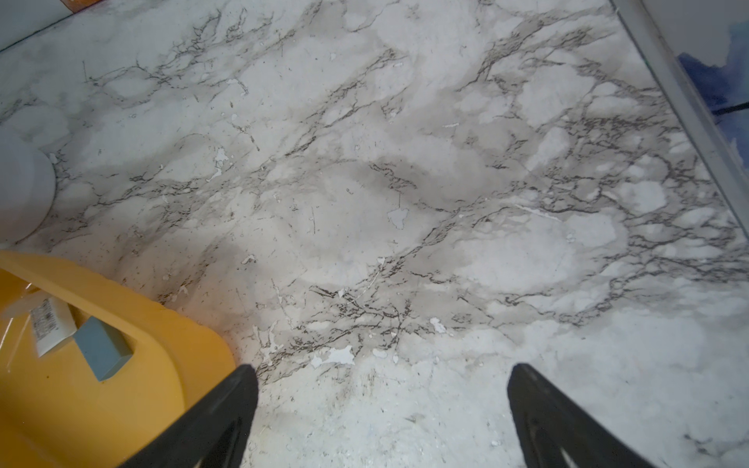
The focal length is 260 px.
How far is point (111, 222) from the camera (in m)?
0.24
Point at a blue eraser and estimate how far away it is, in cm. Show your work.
Position in the image: (100, 340)
Opposite edges: (87, 319), (117, 370)
Size in pixels = √((117 − 87)² + (370 − 319)²) = 59 px
True size ≈ 4.6 cm
Depth = focal length × true size / size in pixels = 260 × 4.6 / 59 = 20.3 cm
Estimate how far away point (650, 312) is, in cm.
17.5
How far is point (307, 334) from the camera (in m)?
0.20
